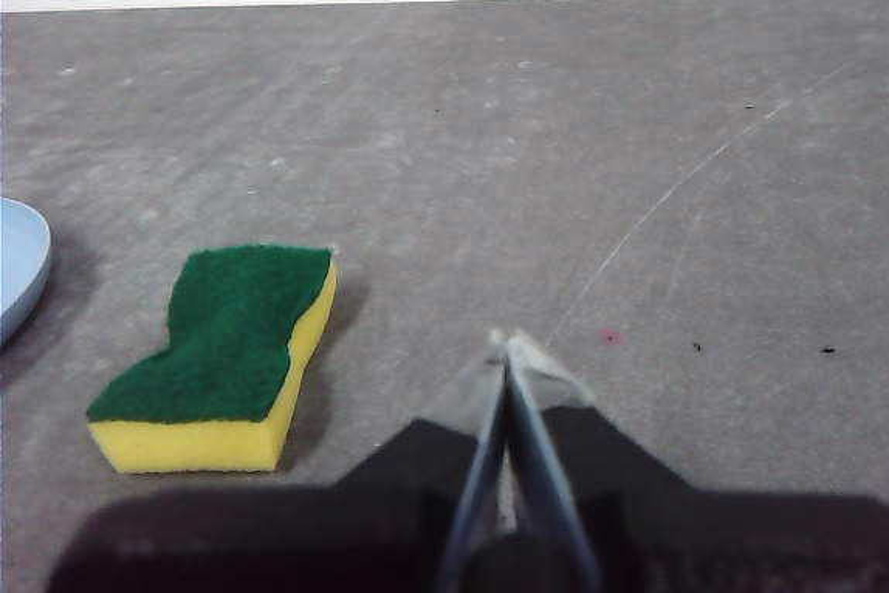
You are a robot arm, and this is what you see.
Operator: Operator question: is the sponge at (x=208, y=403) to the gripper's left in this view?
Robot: Yes
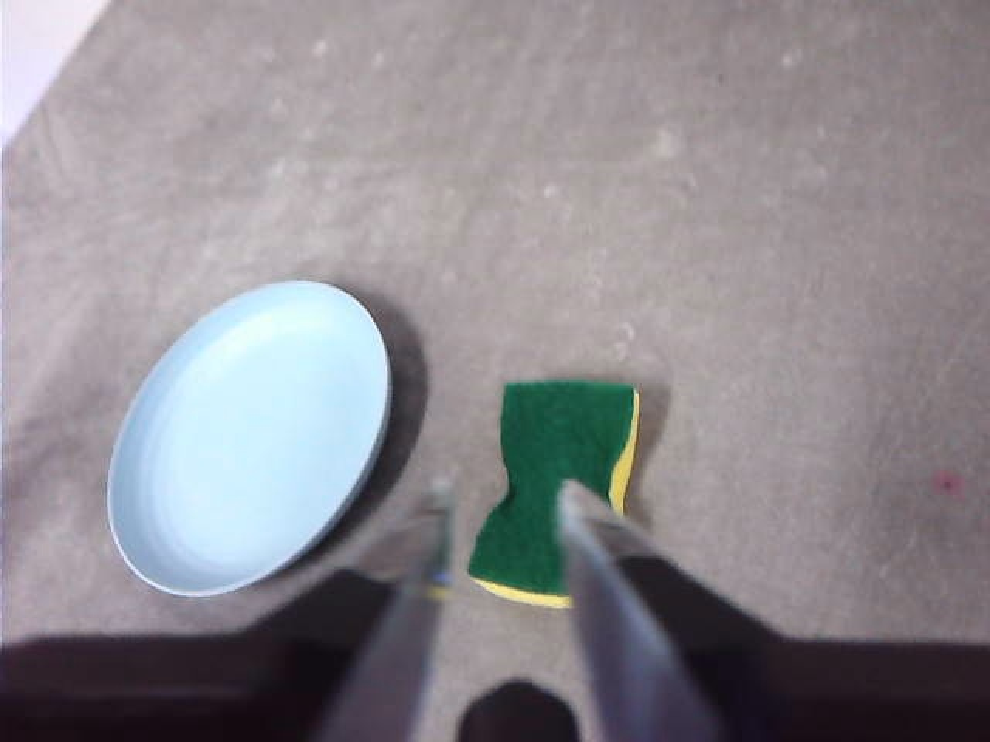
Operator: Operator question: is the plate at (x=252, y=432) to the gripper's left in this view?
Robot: Yes
